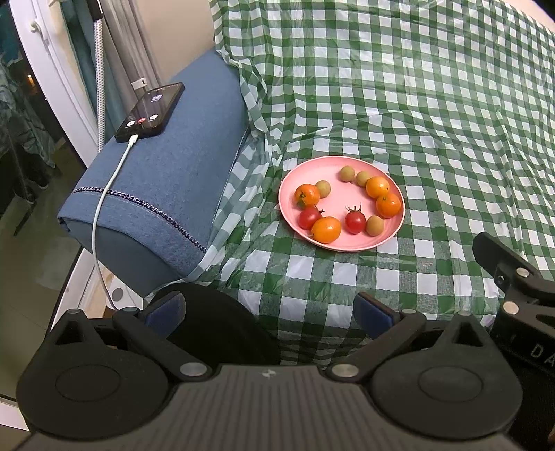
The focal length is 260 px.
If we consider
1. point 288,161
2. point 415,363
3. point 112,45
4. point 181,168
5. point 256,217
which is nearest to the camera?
point 415,363

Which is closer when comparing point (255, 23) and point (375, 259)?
point (375, 259)

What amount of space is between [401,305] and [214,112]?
1.301ft

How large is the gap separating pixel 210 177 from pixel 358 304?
27.8cm

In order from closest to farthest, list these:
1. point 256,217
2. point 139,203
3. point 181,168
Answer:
point 139,203 → point 181,168 → point 256,217

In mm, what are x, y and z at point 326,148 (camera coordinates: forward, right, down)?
(487, 111, -165)

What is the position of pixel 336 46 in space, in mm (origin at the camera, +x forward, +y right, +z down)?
(532, 173, -483)

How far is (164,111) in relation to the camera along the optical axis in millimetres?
316

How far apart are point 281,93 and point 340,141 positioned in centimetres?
21.6

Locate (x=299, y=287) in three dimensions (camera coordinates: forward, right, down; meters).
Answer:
(0.326, 0.038, 0.073)

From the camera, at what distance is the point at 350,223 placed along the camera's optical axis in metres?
0.349

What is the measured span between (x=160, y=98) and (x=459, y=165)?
1.946 ft

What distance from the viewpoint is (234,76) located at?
460mm

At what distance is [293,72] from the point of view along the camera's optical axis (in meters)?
0.572

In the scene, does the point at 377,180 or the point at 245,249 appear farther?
the point at 377,180

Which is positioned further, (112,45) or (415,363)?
(112,45)

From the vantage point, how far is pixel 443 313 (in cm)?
27.5

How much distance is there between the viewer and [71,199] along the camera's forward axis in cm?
24.0

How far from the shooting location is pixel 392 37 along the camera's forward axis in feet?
1.604

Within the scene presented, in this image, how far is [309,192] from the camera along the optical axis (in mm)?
371

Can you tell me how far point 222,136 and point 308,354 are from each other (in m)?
0.361

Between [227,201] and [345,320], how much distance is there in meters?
0.233

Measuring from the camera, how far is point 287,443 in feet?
0.117
